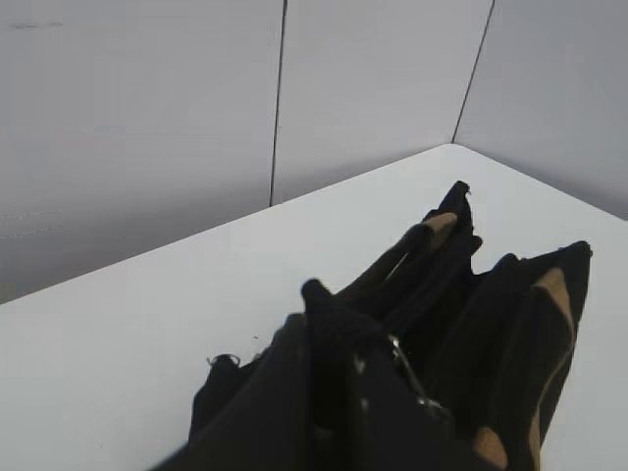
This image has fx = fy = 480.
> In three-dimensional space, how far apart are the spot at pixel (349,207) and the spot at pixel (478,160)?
26 centimeters
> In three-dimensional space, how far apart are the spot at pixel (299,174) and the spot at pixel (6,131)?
35 centimeters
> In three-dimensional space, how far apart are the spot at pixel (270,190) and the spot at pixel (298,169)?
5 centimeters
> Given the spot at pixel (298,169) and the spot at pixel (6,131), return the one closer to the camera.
the spot at pixel (6,131)
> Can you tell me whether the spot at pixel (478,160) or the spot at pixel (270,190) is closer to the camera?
the spot at pixel (270,190)
